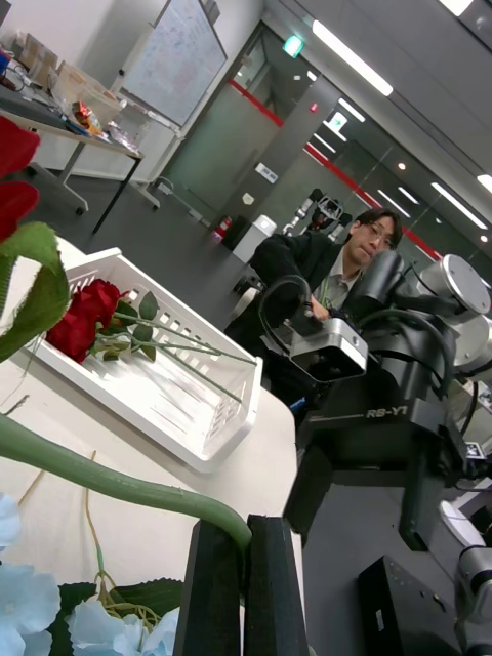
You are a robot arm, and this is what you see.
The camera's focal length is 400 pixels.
[INFO] the spot at (52, 340) vs the spot at (41, 25) nearer: the spot at (52, 340)
[INFO] nearer of the spot at (300, 324) and the spot at (45, 22): the spot at (300, 324)
[INFO] nearer the camera, the spot at (109, 412) or the spot at (345, 171): the spot at (109, 412)
[INFO] the spot at (349, 541) depth: 7.0 feet
[INFO] distance between the spot at (109, 412) and the spot at (52, 340): 0.4 feet
[INFO] true distance the spot at (41, 25) to the spot at (345, 171): 13.4 feet
